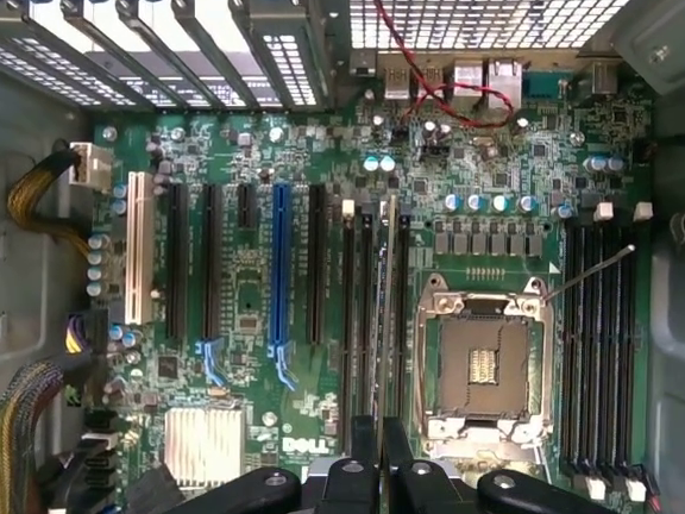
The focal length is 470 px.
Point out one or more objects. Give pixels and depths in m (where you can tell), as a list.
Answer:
- motherboard (246, 321): 0.273 m
- socket (483, 362): 0.266 m
- ram (382, 308)

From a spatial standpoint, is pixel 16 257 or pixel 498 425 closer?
pixel 16 257

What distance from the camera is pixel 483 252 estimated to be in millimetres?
262

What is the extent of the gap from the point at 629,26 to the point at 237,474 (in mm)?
297

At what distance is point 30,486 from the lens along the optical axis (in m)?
0.204

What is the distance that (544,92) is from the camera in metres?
0.259

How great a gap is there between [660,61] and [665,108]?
0.067 m

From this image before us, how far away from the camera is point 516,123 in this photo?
257 mm

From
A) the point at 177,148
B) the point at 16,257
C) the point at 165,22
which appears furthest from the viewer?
the point at 177,148

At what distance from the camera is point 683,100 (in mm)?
235

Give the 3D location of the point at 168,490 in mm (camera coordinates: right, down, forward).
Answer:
(-87, 117, 232)

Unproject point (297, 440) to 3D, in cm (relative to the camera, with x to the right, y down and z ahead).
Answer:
(-2.6, 10.7, 27.3)

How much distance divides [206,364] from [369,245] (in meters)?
0.113

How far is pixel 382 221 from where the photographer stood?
26.6 centimetres

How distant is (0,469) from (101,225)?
13.6 centimetres

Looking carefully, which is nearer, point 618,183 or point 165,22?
point 165,22

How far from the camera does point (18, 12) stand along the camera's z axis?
0.545 ft

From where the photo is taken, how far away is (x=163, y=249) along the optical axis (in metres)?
0.275
